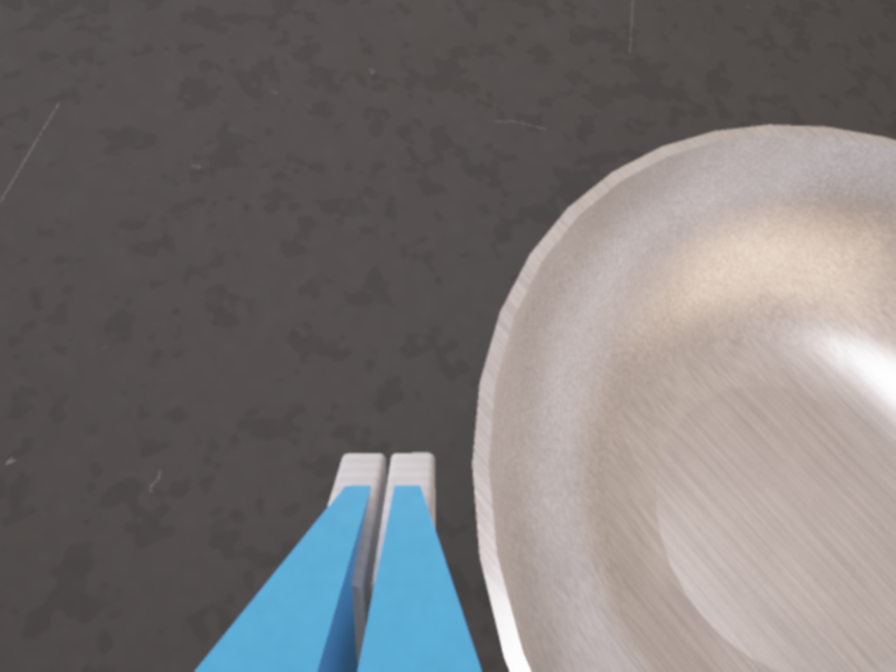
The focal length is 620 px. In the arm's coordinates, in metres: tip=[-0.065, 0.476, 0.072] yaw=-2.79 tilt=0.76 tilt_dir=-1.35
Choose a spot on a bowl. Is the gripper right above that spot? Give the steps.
Bowl: pixel (700, 416)
Where the gripper would land if lowered vertically: (383, 525)
Offset right in the image: about 0.088 m
Offset up in the image: about 0.030 m
Image right, in the arm's axes = (cos(yaw), sin(yaw)) = (cos(-2.79), sin(-2.79)) = (-0.939, -0.344)
Image up, in the arm's axes = (-sin(yaw), cos(yaw)) = (0.344, -0.939)
Move = offset right * image right + offset up * image up = 0.088 * (-0.939, -0.344) + 0.030 * (0.344, -0.939) = (-0.072, -0.058) m
Target = tip + move = (-0.065, 0.476) + (-0.072, -0.058) = (-0.137, 0.418) m
Distance to move = sqrt((-0.072)^2 + (-0.058)^2) = 0.092 m
Lined up (within 0.02 m)? 0.092 >= 0.02, so no
